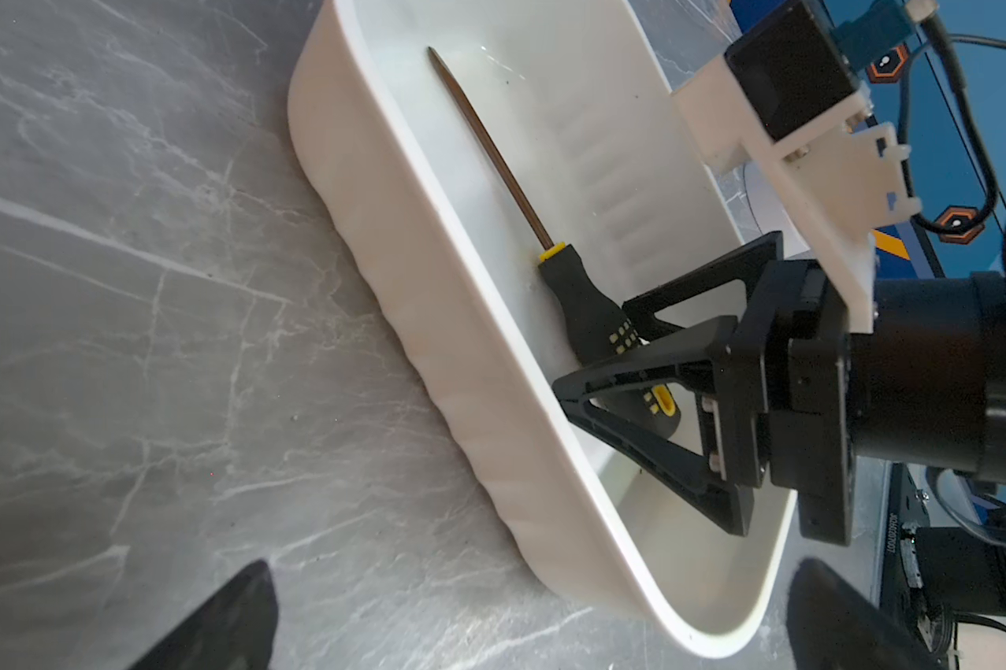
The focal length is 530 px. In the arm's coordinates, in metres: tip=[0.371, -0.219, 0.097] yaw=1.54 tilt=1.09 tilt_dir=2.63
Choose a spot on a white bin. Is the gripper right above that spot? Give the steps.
White bin: pixel (373, 171)
Where the gripper would land: (336, 583)
Error right in the image ≈ -0.025 m, ignoring height (the point only appears right of the landing spot because of the viewpoint)
Error up in the image ≈ 0.097 m
Image right, in the arm's axes = (cos(yaw), sin(yaw)) = (cos(1.54), sin(1.54)) = (0.031, 1.000)
Image up, in the arm's axes = (-sin(yaw), cos(yaw)) = (-1.000, 0.031)
Move = error right × image right + error up × image up = -0.025 × (0.031, 1.000) + 0.097 × (-1.000, 0.031) = (-0.098, -0.022) m
Goal = tip + move = (0.371, -0.219) + (-0.098, -0.022) = (0.273, -0.241) m
Distance to move = √((-0.098)² + (-0.022)²) = 0.100 m
Lined up (within 0.02 m)? 0.100 ≥ 0.02, so no
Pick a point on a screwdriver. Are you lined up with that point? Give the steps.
Screwdriver: pixel (491, 154)
Where the gripper would land: (336, 583)
Error right in the image ≈ 0.043 m
Error up in the image ≈ 0.162 m
Image right, in the arm's axes = (cos(yaw), sin(yaw)) = (cos(1.54), sin(1.54)) = (0.031, 1.000)
Image up, in the arm's axes = (-sin(yaw), cos(yaw)) = (-1.000, 0.031)
Move = error right × image right + error up × image up = 0.043 × (0.031, 1.000) + 0.162 × (-1.000, 0.031) = (-0.161, 0.048) m
Goal = tip + move = (0.371, -0.219) + (-0.161, 0.048) = (0.210, -0.171) m
Distance to move = √((-0.161)² + 0.048²) = 0.168 m
Lined up (within 0.02 m)? 0.168 ≥ 0.02, so no
